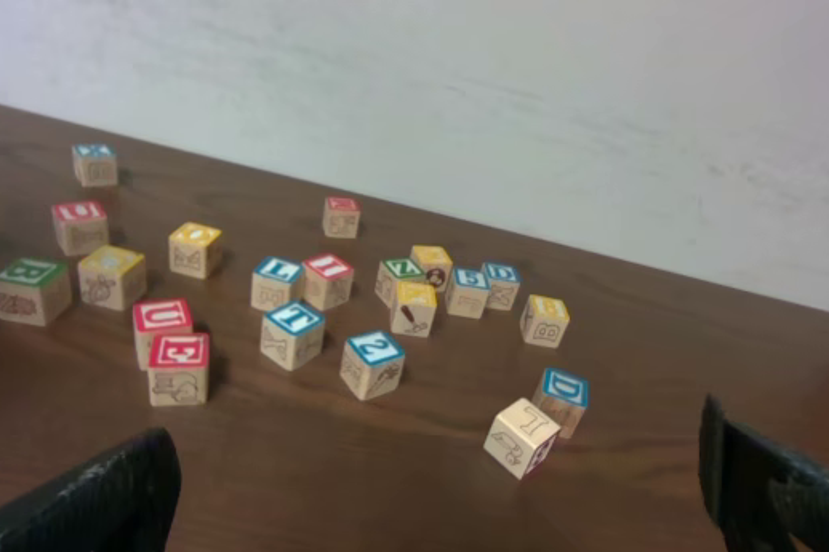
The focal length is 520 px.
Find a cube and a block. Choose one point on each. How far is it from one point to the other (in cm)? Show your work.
Cube: pixel (524, 431), depth ≈ 30.7 cm
Block: pixel (32, 296), depth ≈ 31.4 cm
Offset in the image plane ≈ 30.9 cm
Depth offset = 31.4 - 30.7 = 0.7 cm
Distance = √(offset in the image plane² + depth offset²) = √(30.9² + 0.7²) = 30.9 cm
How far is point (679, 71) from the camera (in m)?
0.535
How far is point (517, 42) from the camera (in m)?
0.531
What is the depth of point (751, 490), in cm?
8.2
